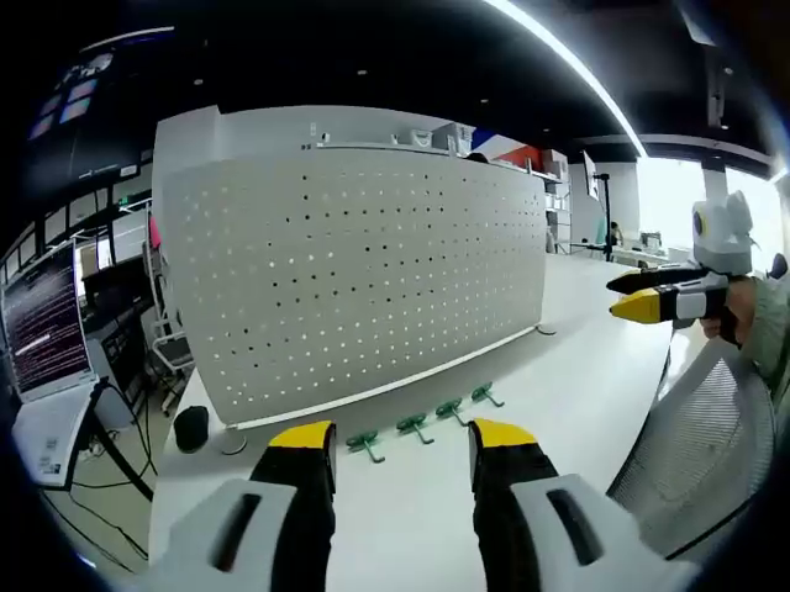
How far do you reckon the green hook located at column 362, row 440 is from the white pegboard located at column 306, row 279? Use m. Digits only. 0.219
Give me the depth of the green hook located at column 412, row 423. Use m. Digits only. 0.326
